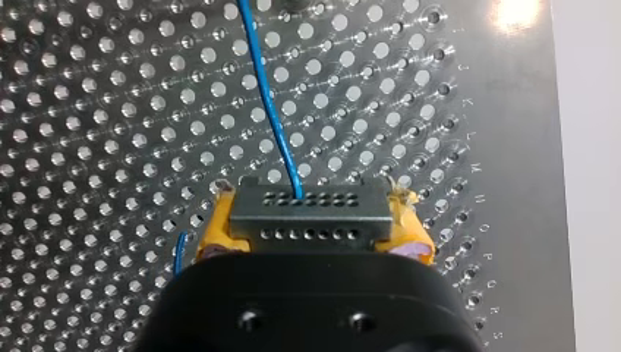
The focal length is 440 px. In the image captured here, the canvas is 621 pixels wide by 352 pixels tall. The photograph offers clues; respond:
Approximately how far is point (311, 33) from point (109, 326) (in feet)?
0.856

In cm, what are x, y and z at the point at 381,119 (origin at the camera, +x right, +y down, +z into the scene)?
(4.4, -3.7, 26.6)

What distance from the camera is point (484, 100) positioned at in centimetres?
25.6

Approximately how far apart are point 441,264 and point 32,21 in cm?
30.0

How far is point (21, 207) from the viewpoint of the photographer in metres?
0.310

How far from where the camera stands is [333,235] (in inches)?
4.69

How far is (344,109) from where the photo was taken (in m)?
0.267

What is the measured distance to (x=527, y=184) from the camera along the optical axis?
0.880 ft

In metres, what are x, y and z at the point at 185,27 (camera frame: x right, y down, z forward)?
(-0.074, -0.091, 0.262)

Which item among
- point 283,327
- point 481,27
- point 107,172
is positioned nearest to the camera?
point 283,327

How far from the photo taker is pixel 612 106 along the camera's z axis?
0.834ft

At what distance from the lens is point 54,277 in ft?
1.069

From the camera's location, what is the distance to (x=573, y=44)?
0.247 meters

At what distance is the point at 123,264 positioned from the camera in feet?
1.037

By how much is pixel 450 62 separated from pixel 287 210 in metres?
0.175

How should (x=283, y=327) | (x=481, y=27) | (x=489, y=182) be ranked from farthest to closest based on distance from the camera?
(x=489, y=182), (x=481, y=27), (x=283, y=327)

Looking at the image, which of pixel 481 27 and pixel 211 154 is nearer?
pixel 481 27

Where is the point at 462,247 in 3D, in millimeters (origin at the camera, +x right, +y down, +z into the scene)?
(99, 43, 285)

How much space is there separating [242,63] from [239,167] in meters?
0.065

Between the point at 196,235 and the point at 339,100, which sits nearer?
the point at 339,100

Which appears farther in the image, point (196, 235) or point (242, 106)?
point (196, 235)

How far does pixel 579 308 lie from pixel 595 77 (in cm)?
15.1

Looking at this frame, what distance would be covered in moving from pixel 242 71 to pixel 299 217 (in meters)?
0.171
